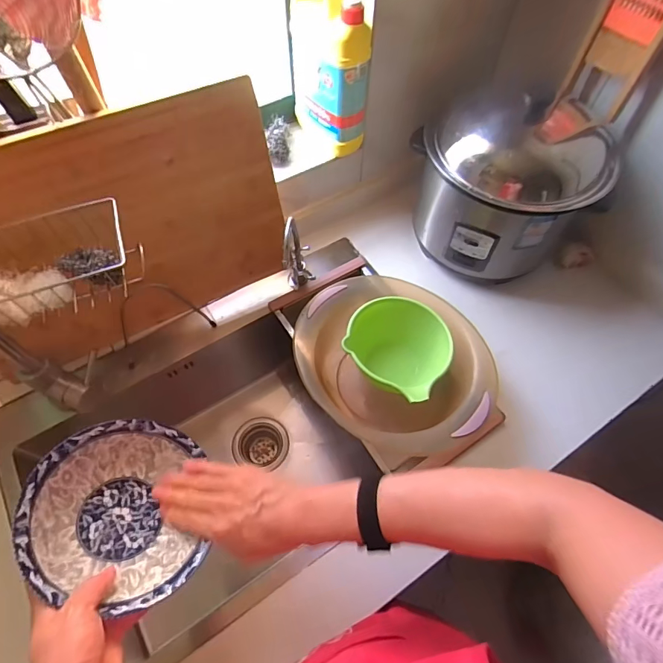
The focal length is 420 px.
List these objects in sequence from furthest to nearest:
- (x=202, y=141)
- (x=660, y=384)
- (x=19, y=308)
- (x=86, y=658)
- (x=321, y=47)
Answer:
(x=660, y=384)
(x=321, y=47)
(x=202, y=141)
(x=19, y=308)
(x=86, y=658)

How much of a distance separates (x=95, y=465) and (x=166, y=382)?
407 mm

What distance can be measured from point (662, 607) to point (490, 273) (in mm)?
591

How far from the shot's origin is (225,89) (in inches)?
20.10

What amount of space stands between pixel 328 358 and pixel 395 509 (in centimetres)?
34.1

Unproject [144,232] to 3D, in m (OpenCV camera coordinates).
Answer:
(-0.256, -0.135, 0.577)

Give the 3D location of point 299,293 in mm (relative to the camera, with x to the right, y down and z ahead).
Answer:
(-59, -70, 763)

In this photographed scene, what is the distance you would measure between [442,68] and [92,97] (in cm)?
73.6

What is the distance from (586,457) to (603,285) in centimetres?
56.5

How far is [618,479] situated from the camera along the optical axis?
1.121 meters

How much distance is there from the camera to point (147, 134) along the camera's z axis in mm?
507

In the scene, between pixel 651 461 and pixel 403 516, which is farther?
pixel 651 461

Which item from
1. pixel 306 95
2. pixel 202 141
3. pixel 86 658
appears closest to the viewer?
pixel 86 658

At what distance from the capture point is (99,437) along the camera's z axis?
445 mm

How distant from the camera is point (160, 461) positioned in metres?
0.486

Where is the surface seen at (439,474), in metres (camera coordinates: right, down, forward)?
(0.092, 0.123, 0.361)

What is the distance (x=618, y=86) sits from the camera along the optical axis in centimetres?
62.9

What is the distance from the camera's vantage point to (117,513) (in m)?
0.452

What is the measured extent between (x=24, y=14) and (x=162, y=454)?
0.420 metres

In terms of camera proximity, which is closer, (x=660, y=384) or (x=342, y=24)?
(x=342, y=24)

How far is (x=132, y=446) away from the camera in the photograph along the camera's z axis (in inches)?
18.65

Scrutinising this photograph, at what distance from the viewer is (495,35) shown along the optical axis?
0.789 metres

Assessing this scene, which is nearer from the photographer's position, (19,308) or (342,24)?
(19,308)
